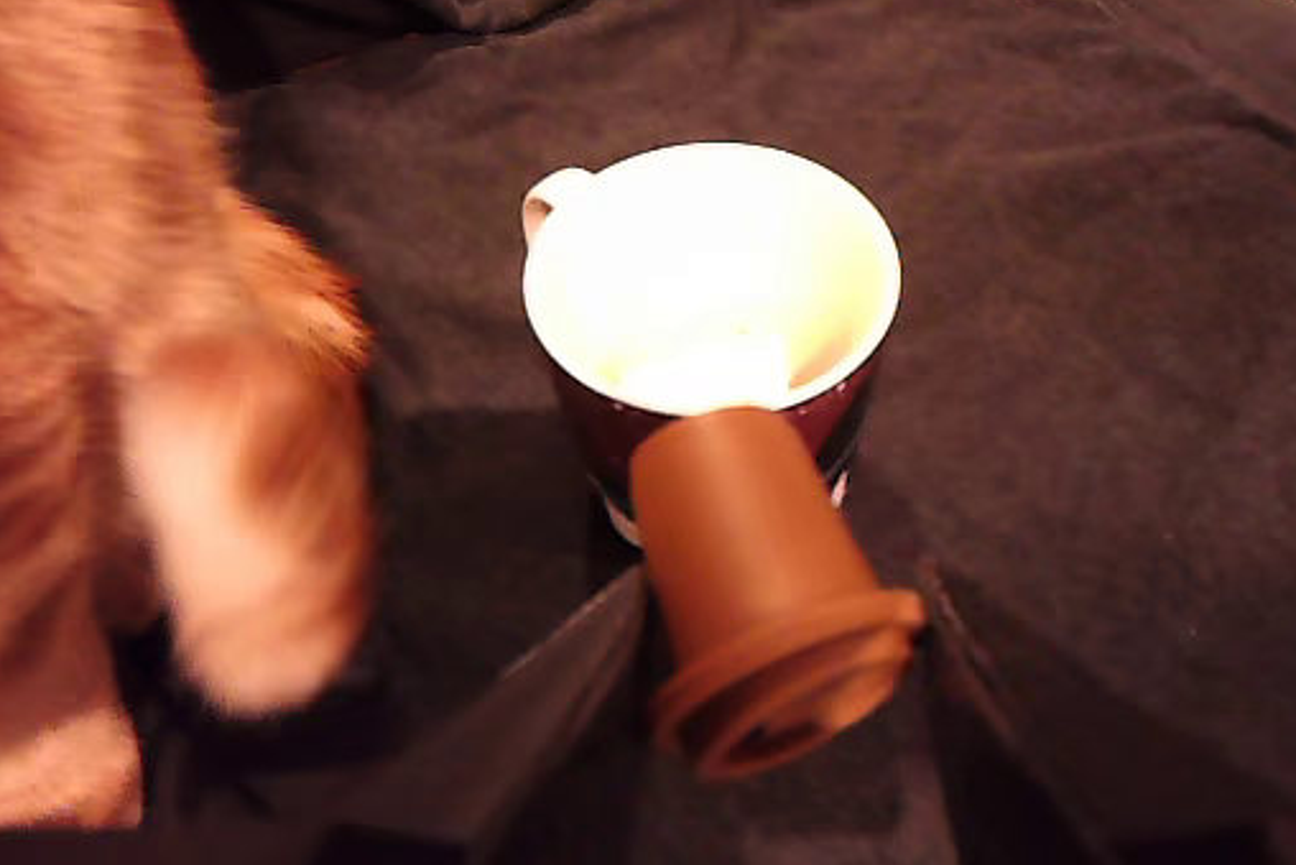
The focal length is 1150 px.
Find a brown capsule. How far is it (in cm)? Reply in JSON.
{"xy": [766, 603], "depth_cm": 11.2}
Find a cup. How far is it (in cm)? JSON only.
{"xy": [707, 289], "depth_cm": 29.3}
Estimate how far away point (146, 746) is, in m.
0.258
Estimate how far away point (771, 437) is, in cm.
13.0
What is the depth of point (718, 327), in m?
0.297
